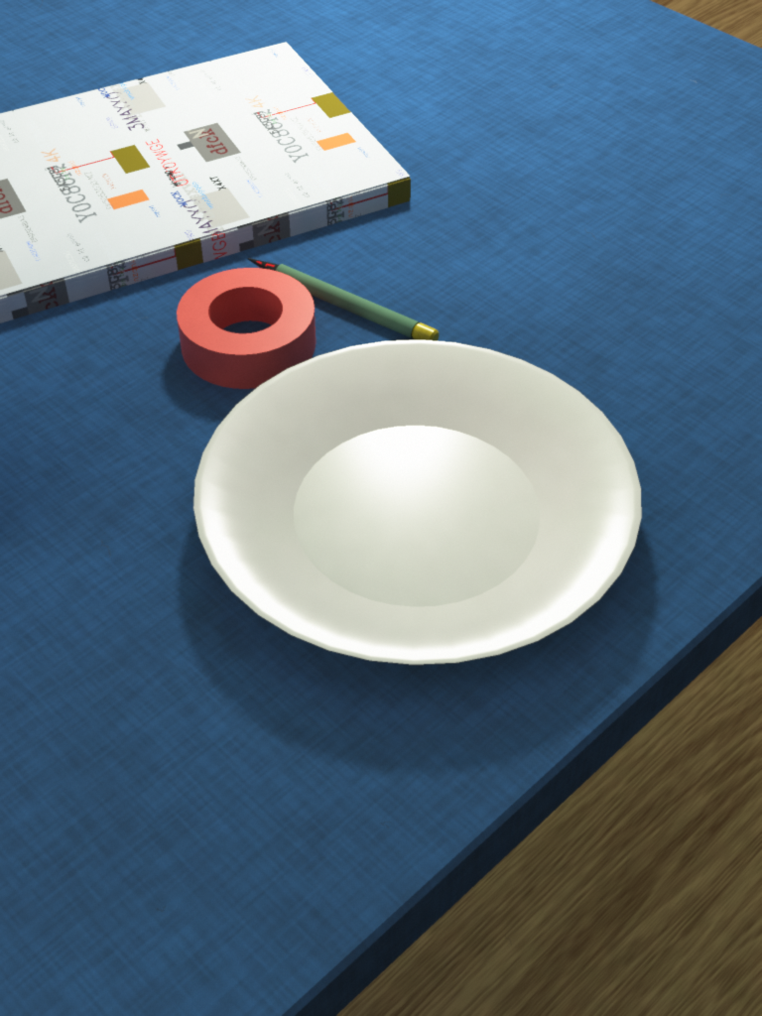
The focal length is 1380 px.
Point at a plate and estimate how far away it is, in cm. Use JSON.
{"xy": [417, 502], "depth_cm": 53.3}
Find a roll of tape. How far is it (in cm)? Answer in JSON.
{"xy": [243, 305], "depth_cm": 60.8}
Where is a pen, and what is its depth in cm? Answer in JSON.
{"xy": [356, 304], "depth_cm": 61.2}
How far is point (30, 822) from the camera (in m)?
0.44
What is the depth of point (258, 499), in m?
0.53
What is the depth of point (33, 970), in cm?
40.8
